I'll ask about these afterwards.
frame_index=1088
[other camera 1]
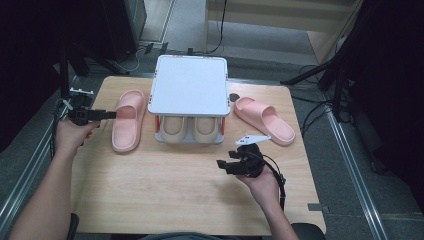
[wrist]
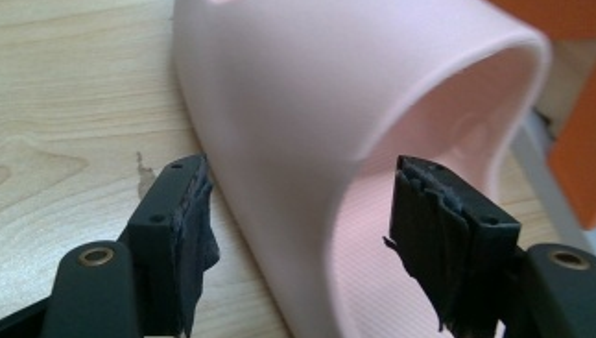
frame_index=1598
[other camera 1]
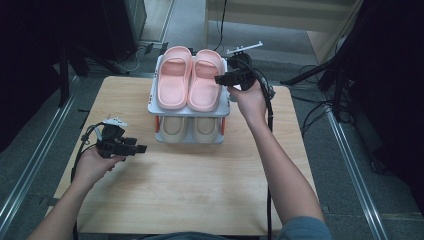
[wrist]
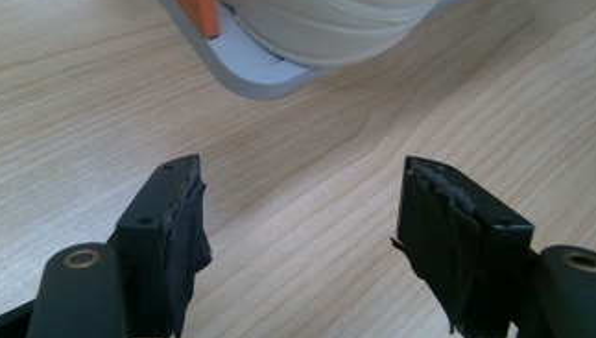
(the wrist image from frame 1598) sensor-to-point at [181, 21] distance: 169 mm
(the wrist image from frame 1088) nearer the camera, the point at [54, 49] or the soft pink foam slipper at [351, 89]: the soft pink foam slipper at [351, 89]
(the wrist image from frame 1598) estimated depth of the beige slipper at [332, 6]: 145 mm
